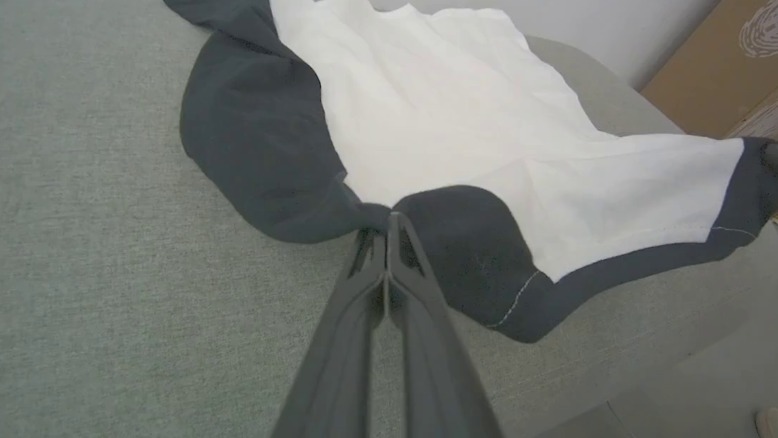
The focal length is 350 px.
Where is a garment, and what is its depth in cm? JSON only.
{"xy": [367, 112], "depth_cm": 28.2}
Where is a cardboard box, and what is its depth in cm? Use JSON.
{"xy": [758, 48], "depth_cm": 83.2}
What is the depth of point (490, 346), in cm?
21.2
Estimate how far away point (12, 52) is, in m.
0.231
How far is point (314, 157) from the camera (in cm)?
21.9
